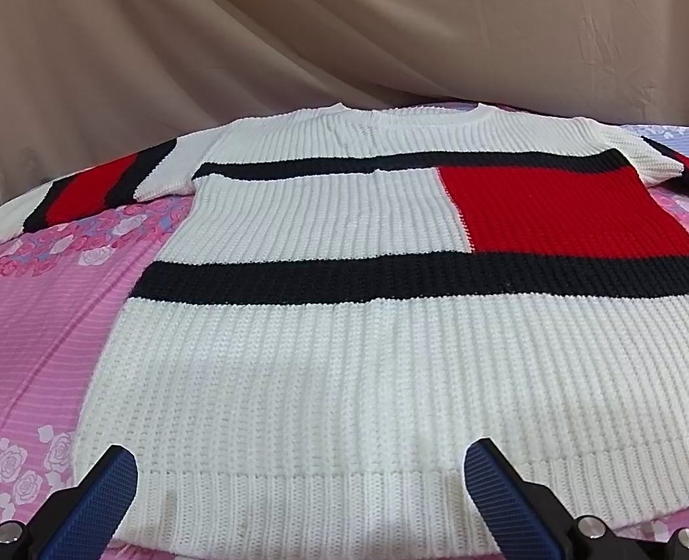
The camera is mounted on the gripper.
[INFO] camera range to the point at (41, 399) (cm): 17.0
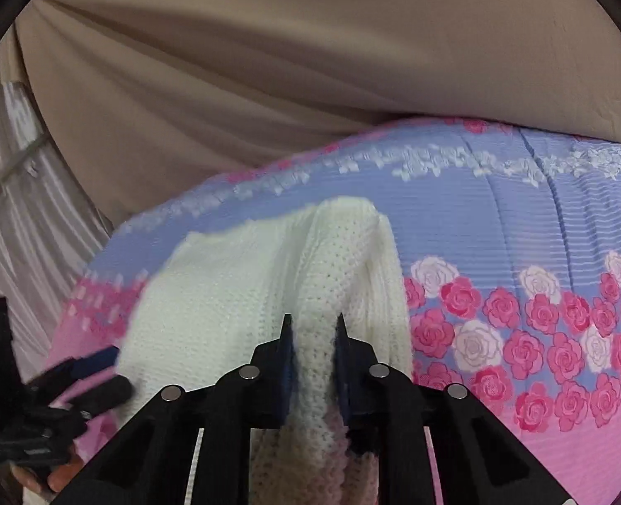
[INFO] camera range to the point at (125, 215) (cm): 57.5
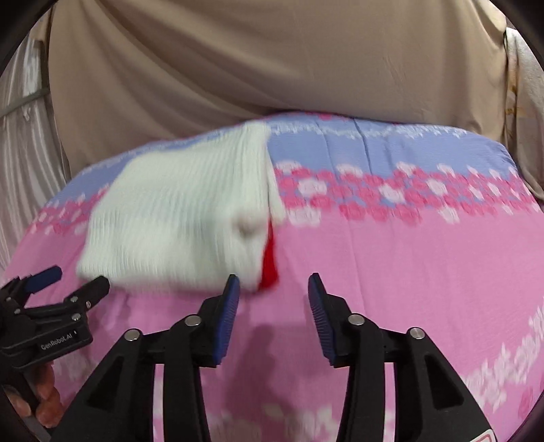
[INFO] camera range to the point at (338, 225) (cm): 20.7
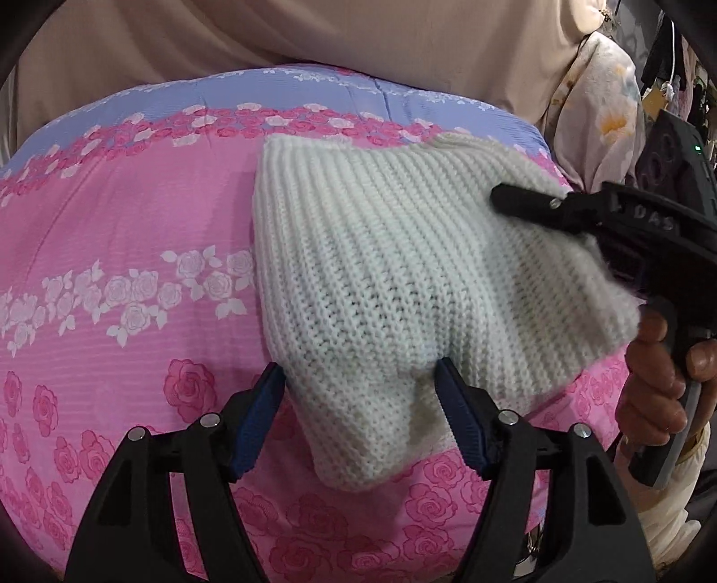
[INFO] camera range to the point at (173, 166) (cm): 21.6
